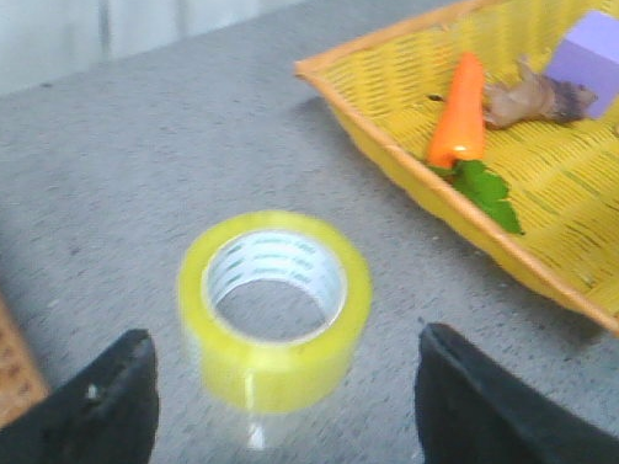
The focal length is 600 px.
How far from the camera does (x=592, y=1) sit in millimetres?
620

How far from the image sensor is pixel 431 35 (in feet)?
1.70

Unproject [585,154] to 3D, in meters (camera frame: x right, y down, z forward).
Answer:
(0.228, -0.064, 0.515)

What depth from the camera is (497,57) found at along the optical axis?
569mm

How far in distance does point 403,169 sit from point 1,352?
259 mm

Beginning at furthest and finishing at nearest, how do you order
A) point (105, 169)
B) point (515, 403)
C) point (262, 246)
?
1. point (105, 169)
2. point (262, 246)
3. point (515, 403)

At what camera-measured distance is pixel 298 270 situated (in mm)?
398

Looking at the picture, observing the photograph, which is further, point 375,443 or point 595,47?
point 595,47

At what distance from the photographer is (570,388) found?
376mm

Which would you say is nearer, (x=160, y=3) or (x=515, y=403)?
(x=515, y=403)

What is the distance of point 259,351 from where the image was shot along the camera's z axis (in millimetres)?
320

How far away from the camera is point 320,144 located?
0.50 m

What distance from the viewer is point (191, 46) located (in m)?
0.58

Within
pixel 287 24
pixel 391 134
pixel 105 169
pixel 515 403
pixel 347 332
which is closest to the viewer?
pixel 515 403

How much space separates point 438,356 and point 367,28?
1.888 ft

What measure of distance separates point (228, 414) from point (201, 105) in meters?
0.28

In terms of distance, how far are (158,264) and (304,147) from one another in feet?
0.53

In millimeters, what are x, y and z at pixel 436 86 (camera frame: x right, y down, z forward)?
(111, -128, 538)

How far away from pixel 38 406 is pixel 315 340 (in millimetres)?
253

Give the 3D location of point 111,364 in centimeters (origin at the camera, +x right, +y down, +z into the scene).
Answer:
(-3.1, 2.0, 9.3)

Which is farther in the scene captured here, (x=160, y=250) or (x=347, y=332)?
(x=160, y=250)

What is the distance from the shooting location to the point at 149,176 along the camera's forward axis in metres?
0.46

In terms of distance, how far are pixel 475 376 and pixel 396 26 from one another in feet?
1.48
